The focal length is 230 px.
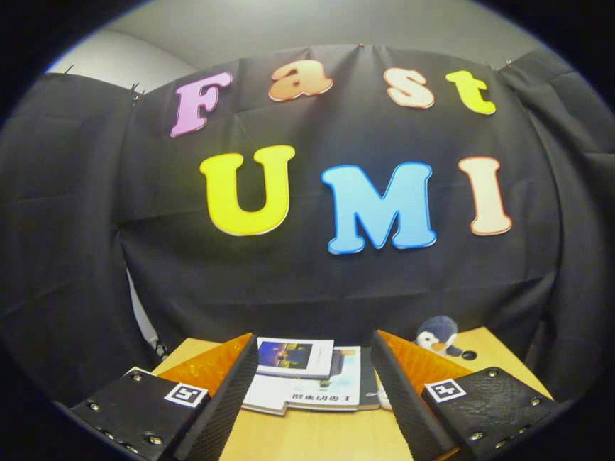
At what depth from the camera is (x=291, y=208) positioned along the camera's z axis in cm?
73.3

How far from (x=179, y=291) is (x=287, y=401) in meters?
0.659

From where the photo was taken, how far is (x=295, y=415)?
38.1 centimetres

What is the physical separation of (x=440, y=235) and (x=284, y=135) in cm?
63.2

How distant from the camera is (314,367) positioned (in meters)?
0.472

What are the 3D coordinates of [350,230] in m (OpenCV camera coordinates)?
(0.133, -0.002, 0.706)

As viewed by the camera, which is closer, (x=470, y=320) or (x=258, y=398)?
(x=258, y=398)

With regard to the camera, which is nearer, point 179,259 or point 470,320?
point 470,320

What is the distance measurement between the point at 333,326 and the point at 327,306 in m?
0.091

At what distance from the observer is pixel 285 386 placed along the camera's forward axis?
428mm

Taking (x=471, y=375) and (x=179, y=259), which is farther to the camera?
(x=179, y=259)

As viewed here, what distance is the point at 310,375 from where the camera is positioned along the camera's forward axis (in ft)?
1.483

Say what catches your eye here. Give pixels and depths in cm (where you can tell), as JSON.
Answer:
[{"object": "wooden table", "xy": [314, 442]}, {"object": "small plush penguin", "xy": [440, 336], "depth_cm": 40.1}]

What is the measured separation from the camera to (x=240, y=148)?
29.64 inches

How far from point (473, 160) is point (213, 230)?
0.950 m

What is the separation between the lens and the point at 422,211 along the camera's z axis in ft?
2.174

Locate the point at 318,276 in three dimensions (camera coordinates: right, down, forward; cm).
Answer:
(3.4, 17.0, 73.2)

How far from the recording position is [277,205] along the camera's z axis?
73.9cm
